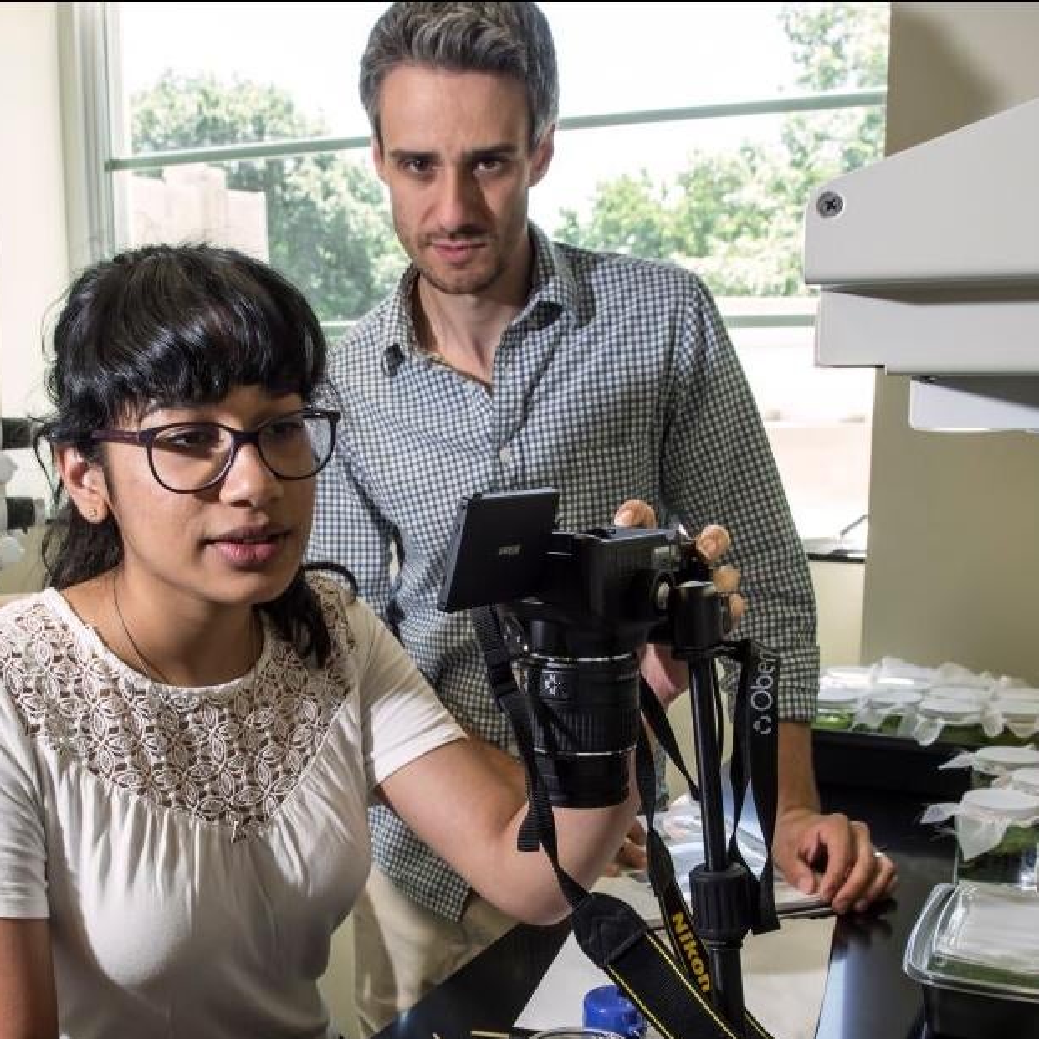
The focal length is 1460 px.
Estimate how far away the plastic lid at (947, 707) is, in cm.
184.4
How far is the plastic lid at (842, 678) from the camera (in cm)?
208.0
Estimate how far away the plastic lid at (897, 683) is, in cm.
199.9
